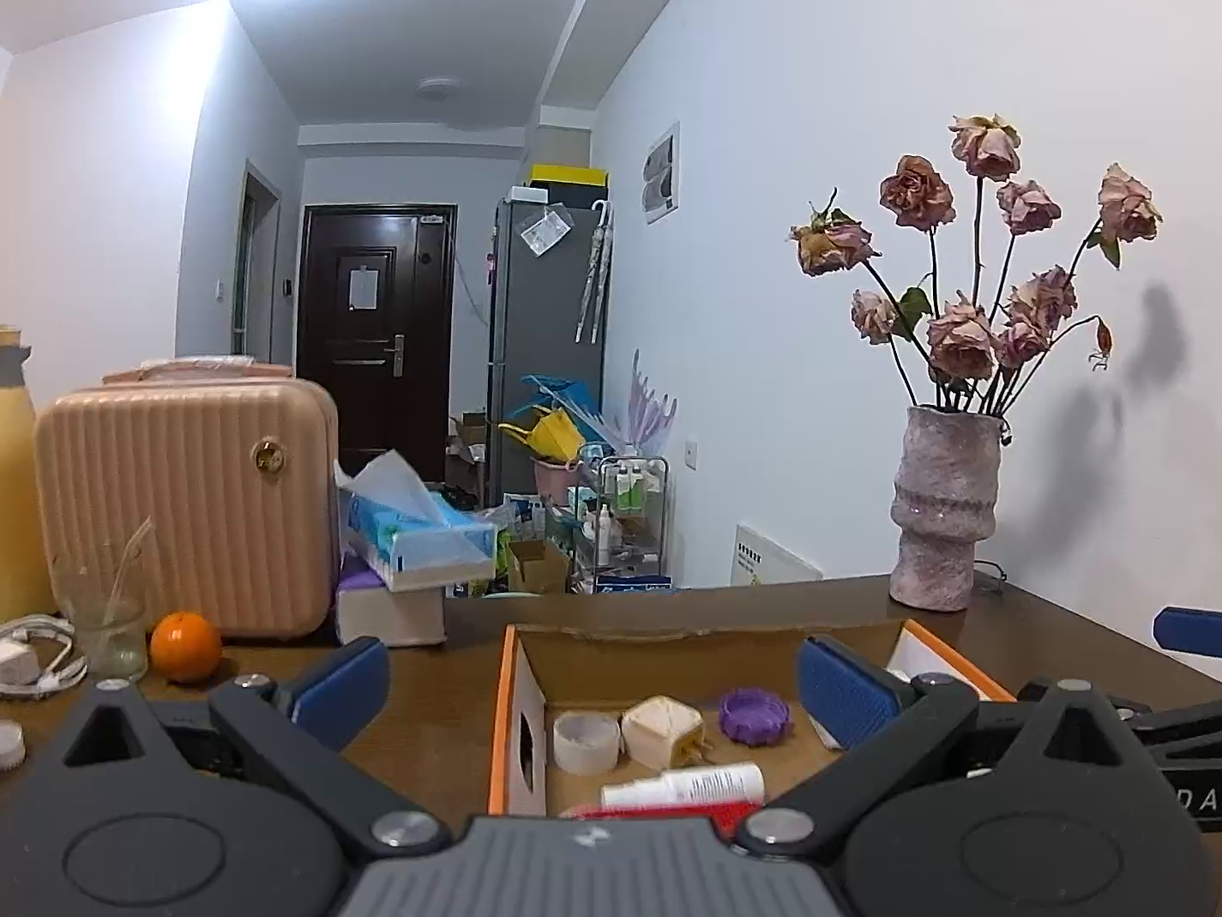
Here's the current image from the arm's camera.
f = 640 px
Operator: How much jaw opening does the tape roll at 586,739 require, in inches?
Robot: 1.8 in
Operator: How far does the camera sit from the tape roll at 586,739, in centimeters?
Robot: 41.2 cm
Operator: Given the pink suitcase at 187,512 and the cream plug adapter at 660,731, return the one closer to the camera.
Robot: the cream plug adapter
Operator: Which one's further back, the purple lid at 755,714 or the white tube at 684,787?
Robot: the purple lid
